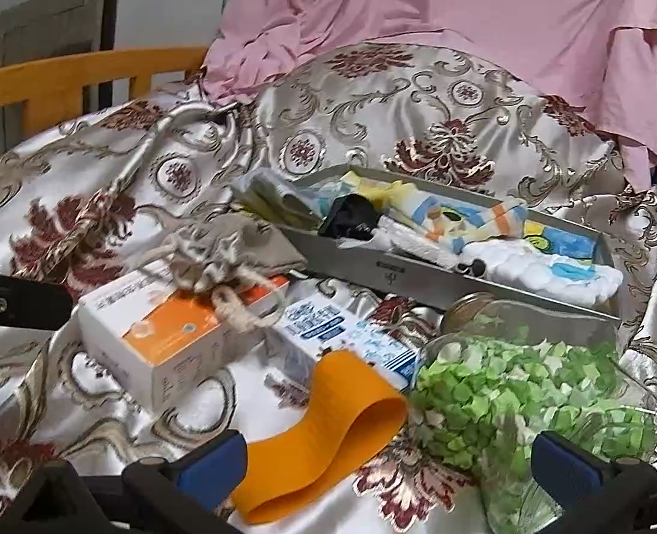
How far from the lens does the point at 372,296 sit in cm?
35.3

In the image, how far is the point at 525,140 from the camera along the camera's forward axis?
60.6 cm

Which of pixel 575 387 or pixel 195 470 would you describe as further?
pixel 575 387

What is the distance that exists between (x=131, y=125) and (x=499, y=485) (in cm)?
54.5

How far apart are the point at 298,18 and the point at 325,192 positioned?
818 millimetres

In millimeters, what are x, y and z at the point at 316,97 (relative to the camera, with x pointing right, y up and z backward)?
(-25, 270, -675)

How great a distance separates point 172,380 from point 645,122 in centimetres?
81.3

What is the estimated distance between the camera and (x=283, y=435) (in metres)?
0.209

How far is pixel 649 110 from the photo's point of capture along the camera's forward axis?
1.999 feet

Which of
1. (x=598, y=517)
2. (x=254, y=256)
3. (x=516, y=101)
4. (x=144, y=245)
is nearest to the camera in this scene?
(x=598, y=517)

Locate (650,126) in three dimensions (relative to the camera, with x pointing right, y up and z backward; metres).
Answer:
(0.551, 0.274, -0.612)

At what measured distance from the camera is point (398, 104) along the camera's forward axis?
0.652m

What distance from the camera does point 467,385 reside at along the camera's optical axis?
21.7 centimetres

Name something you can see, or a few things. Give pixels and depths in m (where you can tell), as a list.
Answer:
- orange band (325,432)
- box (174,330): 0.238 m
- green jar (528,408): 0.195 m

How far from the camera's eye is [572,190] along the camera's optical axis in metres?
0.588

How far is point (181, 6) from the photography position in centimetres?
122.5

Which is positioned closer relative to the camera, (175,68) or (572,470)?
(572,470)

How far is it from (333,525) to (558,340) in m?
0.179
